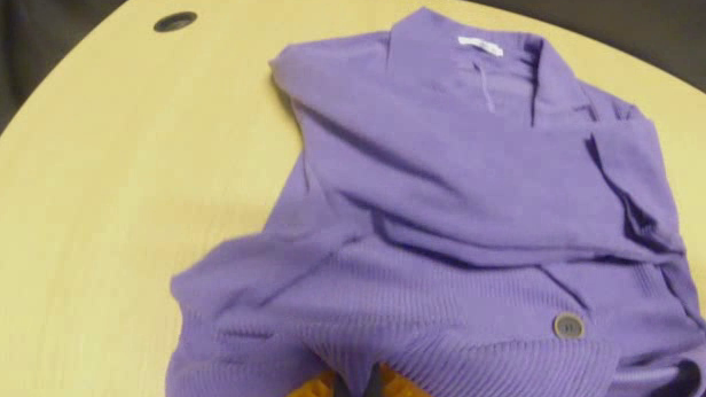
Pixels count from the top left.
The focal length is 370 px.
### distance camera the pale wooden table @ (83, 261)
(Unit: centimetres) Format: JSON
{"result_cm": 20.2}

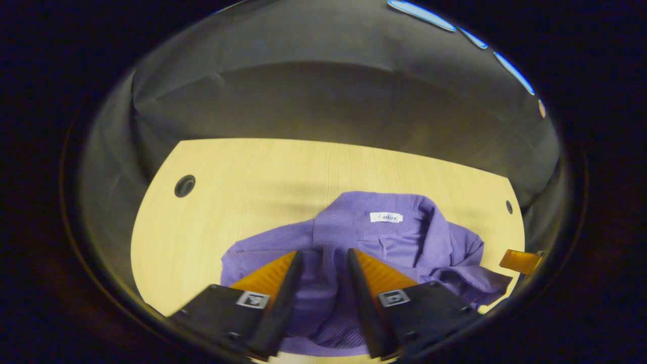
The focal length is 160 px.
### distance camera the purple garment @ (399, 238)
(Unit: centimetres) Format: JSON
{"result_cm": 20.5}

